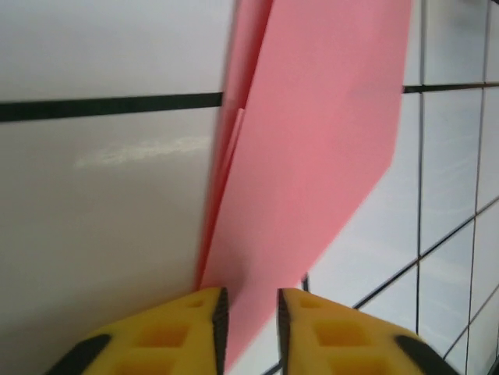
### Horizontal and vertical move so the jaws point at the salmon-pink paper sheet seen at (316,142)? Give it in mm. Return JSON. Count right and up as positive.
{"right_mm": 24, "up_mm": 36}

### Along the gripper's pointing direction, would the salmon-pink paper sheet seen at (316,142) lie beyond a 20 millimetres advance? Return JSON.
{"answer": true}

